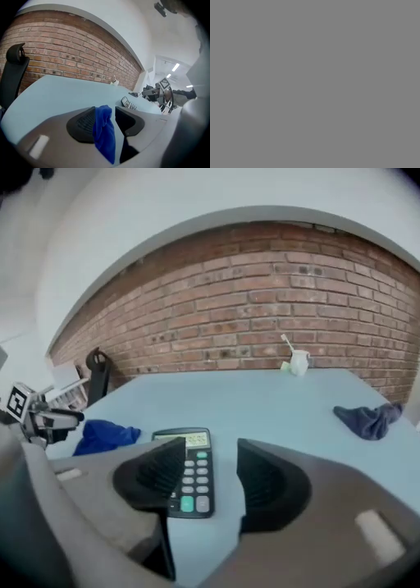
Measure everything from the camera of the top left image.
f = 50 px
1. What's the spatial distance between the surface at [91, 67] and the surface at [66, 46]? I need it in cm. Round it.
35 centimetres.
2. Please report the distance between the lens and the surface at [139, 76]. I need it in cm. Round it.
150 centimetres.
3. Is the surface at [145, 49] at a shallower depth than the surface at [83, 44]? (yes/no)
No.
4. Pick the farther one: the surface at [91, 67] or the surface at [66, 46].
The surface at [91, 67].
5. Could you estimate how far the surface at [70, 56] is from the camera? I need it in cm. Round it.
40 centimetres.
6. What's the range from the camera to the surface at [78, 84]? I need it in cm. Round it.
40 centimetres.
